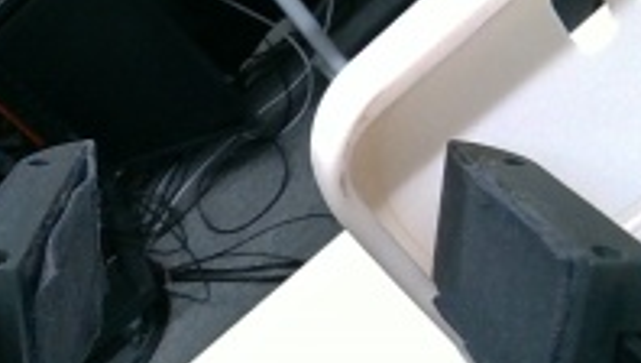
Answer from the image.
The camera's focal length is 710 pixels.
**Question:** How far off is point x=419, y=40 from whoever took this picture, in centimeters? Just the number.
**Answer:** 9.4

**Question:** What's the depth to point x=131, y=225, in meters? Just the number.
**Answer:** 1.722

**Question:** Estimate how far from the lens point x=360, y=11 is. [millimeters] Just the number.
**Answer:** 1823

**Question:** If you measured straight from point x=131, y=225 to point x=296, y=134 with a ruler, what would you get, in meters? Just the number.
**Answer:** 0.472

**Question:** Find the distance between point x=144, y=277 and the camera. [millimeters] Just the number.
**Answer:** 1526

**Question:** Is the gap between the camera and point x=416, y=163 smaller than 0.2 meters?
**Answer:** yes

